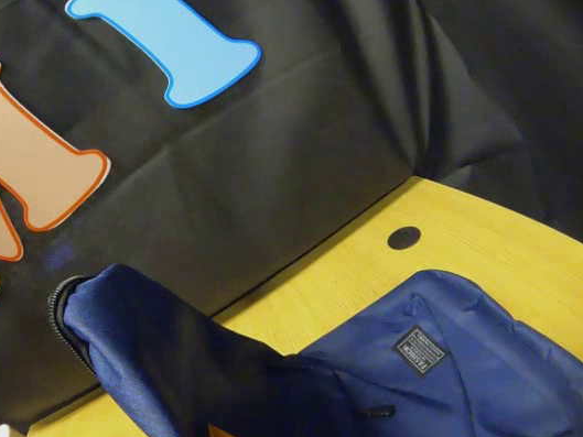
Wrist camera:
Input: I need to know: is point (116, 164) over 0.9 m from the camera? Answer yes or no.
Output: No
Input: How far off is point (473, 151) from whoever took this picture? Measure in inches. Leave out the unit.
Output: 24.7
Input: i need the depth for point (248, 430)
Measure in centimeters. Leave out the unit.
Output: 16.2
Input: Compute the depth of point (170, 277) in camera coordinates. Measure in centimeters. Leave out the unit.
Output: 50.2
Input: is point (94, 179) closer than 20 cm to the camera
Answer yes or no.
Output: No
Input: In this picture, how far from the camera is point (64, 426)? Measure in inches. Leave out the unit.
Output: 17.3
